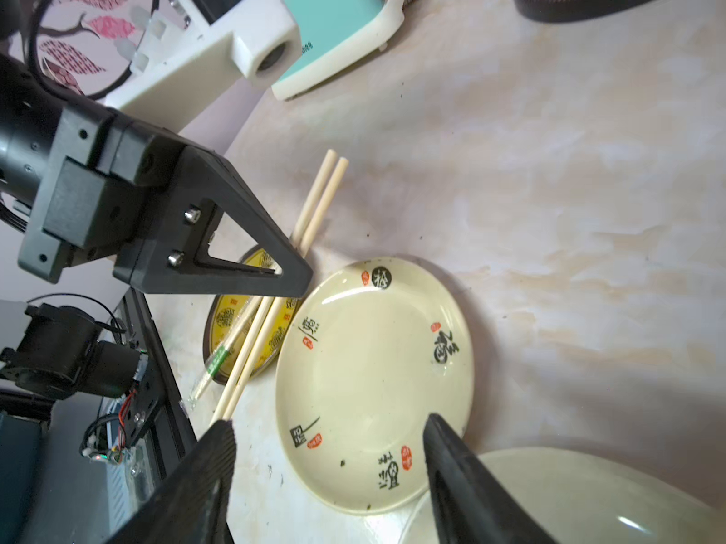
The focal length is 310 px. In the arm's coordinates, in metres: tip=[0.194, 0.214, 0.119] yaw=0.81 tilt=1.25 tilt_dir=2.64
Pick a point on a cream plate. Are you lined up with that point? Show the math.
Cream plate: pixel (375, 361)
Spot straight below the gripper: (453, 477)
Gap right in the picture ~ -0.035 m
Gap up in the picture ~ 0.066 m
Picture right, in the arm's axes = (cos(yaw), sin(yaw)) = (cos(0.81), sin(0.81)) = (0.689, 0.724)
Picture up, in the arm's axes = (-sin(yaw), cos(yaw)) = (-0.724, 0.689)
Move = gap right * picture right + gap up * picture up = -0.035 * (0.689, 0.724) + 0.066 * (-0.724, 0.689) = (-0.072, 0.020) m
Goal = tip + move = (0.194, 0.214) + (-0.072, 0.020) = (0.122, 0.234) m
Length of the move = sqrt((-0.072)**2 + 0.020**2) = 0.075 m
Lined up (within 0.02 m)? 0.075 >= 0.02, so no
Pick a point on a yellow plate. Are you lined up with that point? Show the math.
Yellow plate: pixel (227, 304)
Spot straight below the gripper: (453, 477)
Gap right in the picture ~ -0.223 m
Gap up in the picture ~ 0.177 m
Picture right, in the arm's axes = (cos(yaw), sin(yaw)) = (cos(0.81), sin(0.81)) = (0.689, 0.724)
Picture up, in the arm's axes = (-sin(yaw), cos(yaw)) = (-0.724, 0.689)
Move = gap right * picture right + gap up * picture up = -0.223 * (0.689, 0.724) + 0.177 * (-0.724, 0.689) = (-0.282, -0.039) m
Goal = tip + move = (0.194, 0.214) + (-0.282, -0.039) = (-0.088, 0.175) m
Length of the move = sqrt((-0.282)**2 + (-0.039)**2) = 0.285 m
Lined up (within 0.02 m)? 0.285 >= 0.02, so no
